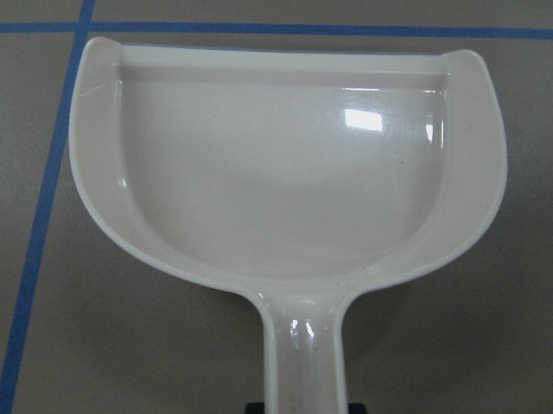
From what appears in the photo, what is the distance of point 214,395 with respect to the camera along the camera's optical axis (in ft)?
0.737

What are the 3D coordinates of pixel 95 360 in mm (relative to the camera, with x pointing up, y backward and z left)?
(-87, -231, 104)

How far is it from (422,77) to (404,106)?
0.023 meters

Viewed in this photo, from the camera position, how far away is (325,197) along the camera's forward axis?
24.9 centimetres

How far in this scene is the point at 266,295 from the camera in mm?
164

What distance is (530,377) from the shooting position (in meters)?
0.228

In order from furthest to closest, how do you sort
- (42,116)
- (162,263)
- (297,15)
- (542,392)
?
(297,15) > (42,116) > (542,392) > (162,263)

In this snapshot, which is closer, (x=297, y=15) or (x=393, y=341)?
(x=393, y=341)

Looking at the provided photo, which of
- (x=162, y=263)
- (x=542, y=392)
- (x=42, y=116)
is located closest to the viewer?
(x=162, y=263)

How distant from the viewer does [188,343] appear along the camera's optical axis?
23.4 cm

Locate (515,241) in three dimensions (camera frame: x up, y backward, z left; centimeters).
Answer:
(-2.1, -25.4, -15.1)

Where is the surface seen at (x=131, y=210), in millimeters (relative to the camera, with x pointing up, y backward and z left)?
(0, -232, 84)

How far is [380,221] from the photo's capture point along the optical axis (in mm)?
245

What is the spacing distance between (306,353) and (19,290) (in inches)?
7.49

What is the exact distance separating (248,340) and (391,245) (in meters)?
0.101

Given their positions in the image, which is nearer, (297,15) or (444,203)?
(444,203)

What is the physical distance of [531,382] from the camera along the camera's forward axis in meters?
0.227

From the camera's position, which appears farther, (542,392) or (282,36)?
(282,36)

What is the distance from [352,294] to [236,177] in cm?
11.5

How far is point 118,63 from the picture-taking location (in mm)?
265

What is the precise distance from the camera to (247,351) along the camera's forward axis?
9.15 inches

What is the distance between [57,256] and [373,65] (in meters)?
0.238

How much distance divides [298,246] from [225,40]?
174 millimetres
